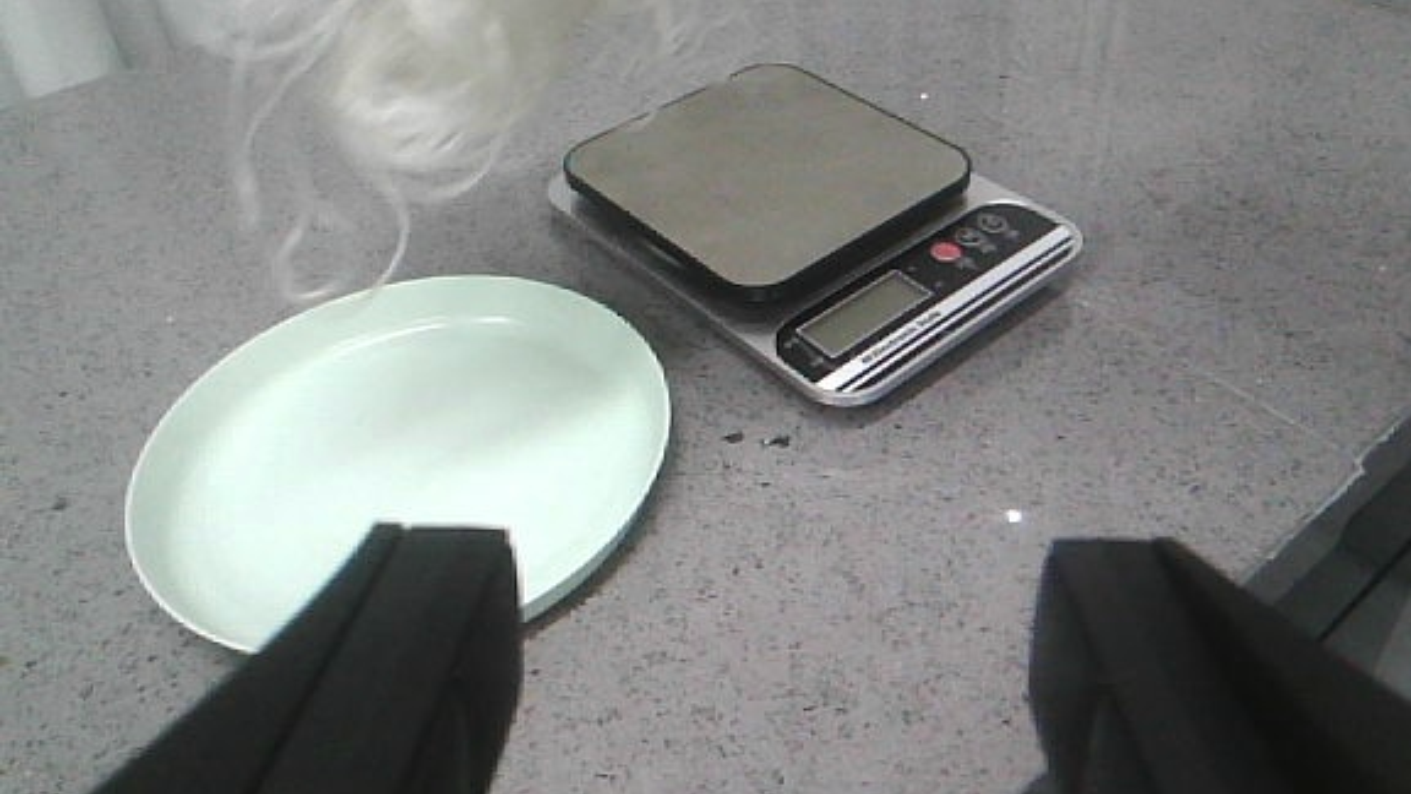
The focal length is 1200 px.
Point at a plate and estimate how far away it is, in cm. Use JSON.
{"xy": [444, 400], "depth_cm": 45.6}
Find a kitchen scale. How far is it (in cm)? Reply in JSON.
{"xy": [819, 226], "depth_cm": 48.2}
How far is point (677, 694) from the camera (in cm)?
35.9
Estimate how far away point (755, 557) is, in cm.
39.7
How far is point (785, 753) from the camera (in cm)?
34.2
